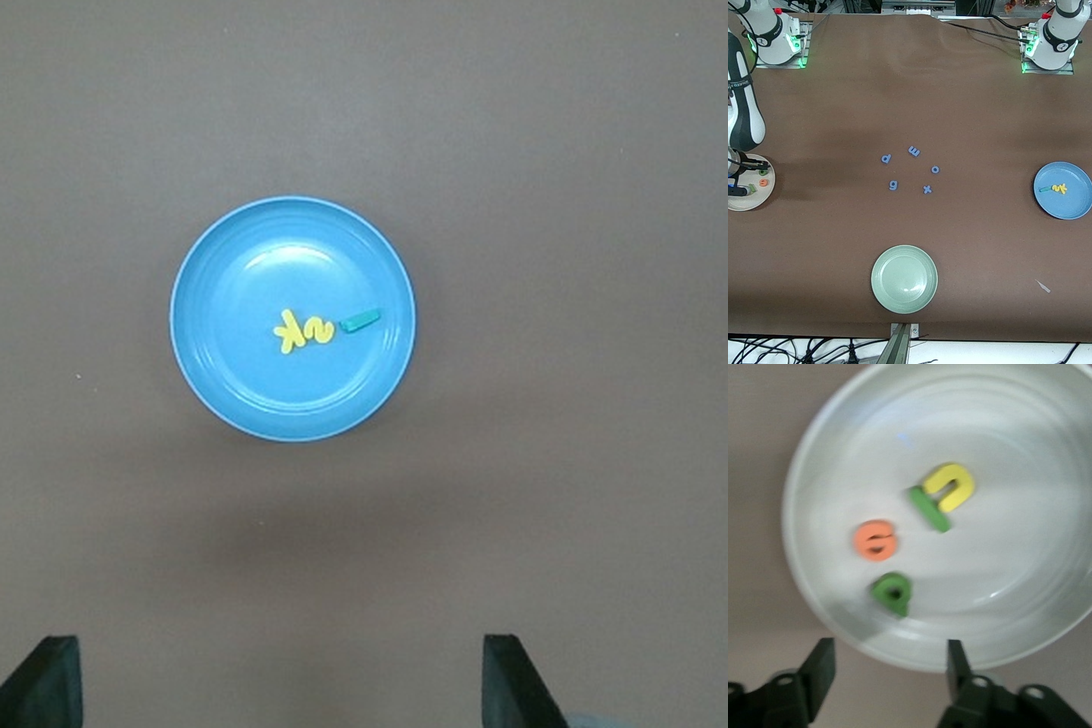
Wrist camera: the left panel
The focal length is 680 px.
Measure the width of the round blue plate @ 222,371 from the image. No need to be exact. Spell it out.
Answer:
eight inches
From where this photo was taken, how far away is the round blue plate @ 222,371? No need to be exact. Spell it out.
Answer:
twenty-two inches
